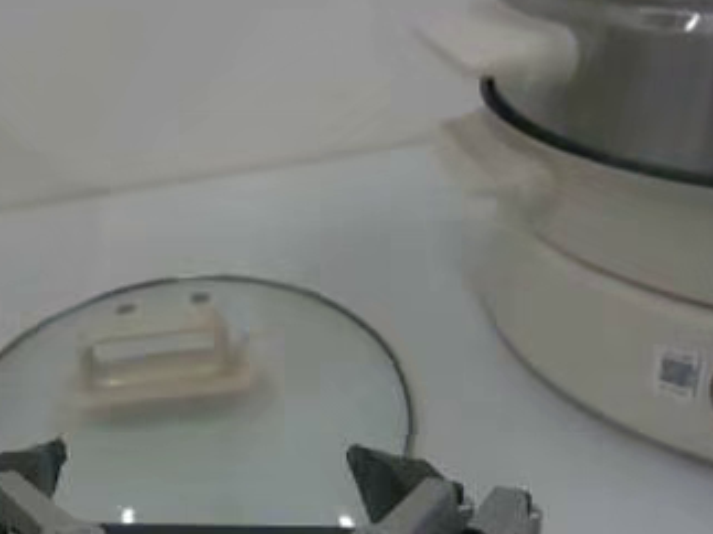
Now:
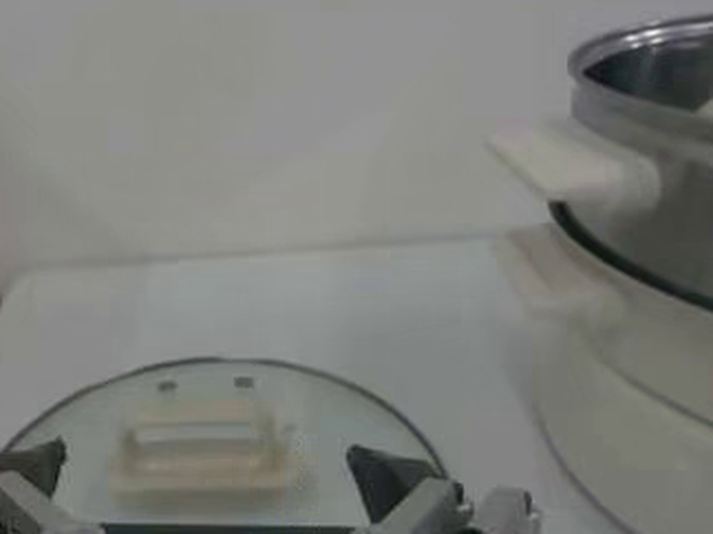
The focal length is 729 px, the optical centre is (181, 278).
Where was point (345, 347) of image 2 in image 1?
[299, 258]
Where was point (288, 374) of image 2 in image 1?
[244, 287]
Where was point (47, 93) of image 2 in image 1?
out of view
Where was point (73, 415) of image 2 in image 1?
[36, 345]
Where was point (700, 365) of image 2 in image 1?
[626, 227]
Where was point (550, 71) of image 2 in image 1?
out of view
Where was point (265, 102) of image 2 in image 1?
[205, 22]
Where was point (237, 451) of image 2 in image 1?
[195, 359]
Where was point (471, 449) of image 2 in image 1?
[423, 340]
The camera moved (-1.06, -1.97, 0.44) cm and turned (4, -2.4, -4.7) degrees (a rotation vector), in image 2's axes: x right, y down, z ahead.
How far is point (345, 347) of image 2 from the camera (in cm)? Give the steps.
In image 1: (299, 258)
Lens distortion: small
Corrected for the turn = (299, 258) rotated by (-4, 2.4, 4.7) degrees = (330, 320)
Parallax in y = 320 − 347 = -27 px
Pixels from centre = 320 − 278 = 42 px
Depth = (focal length × move down − pixels from centre × move ahead) / parallax = (729 × (-1.97) − 42 × 0.44) / (-27) = (-1436.13 − 18.48) / (-27) = -1454.61 / (-27) = 53.9 cm
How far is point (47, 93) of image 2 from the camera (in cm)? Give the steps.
In image 1: out of view, so can't triangulate
Depth by eye ≈ 64.8 cm
